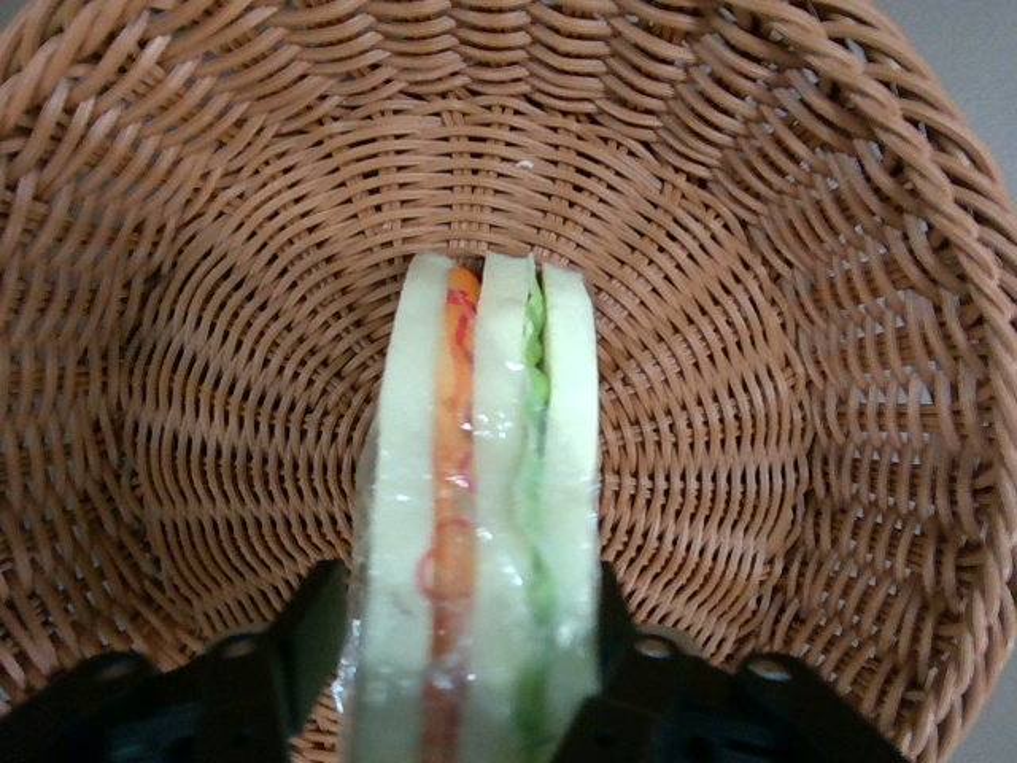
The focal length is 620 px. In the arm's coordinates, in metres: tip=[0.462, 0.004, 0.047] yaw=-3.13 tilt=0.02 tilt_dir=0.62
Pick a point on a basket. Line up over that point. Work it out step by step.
Basket: at (761, 398)
Spot straight below the gripper: (467, 587)
Gap right in the image: about 0.087 m
Gap up in the image: about 0.044 m
Image right, in the arm's axes = (cos(yaw), sin(yaw)) = (cos(-3.13), sin(-3.13)) = (-1.000, -0.012)
Image up, in the arm's axes = (-sin(yaw), cos(yaw)) = (0.012, -1.000)
Move = gap right * image right + gap up * image up = 0.087 * (-1.000, -0.012) + 0.044 * (0.012, -1.000) = (-0.086, -0.045) m
Target = tip + move = (0.462, 0.004) + (-0.086, -0.045) = (0.376, -0.041) m
Distance to move = sqrt((-0.086)^2 + (-0.045)^2) = 0.097 m
Lined up already (within 0.02 m)? 0.097 >= 0.02, so no
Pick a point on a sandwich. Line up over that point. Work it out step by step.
Sandwich: at (479, 541)
Spot straight below the gripper: (467, 587)
Gap right in the image: about 0.005 m
Gap up in the image: about 0.028 m
Image right, in the arm's axes = (cos(yaw), sin(yaw)) = (cos(-3.13), sin(-3.13)) = (-1.000, -0.012)
Image up, in the arm's axes = (-sin(yaw), cos(yaw)) = (0.012, -1.000)
Move = gap right * image right + gap up * image up = 0.005 * (-1.000, -0.012) + 0.028 * (0.012, -1.000) = (-0.005, -0.028) m
Target = tip + move = (0.462, 0.004) + (-0.005, -0.028) = (0.457, -0.024) m
Distance to move = sqrt((-0.005)^2 + (-0.028)^2) = 0.028 m
Lined up already (within 0.02 m)? 0.028 >= 0.02, so no
